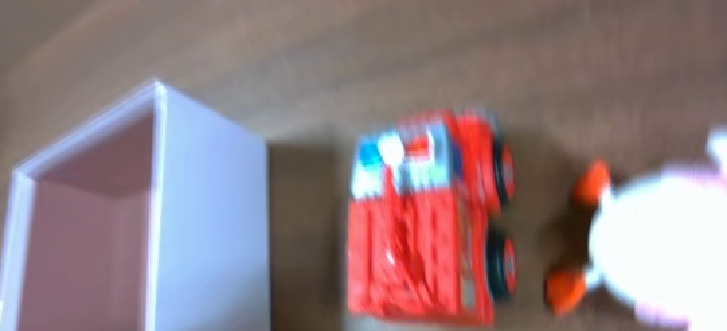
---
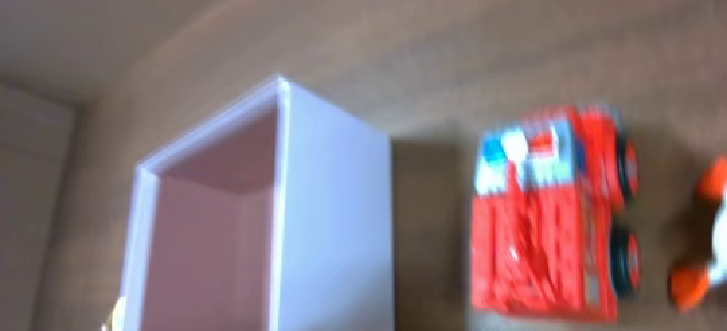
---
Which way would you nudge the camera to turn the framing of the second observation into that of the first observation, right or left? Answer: Right
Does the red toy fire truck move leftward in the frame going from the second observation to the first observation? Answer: Yes
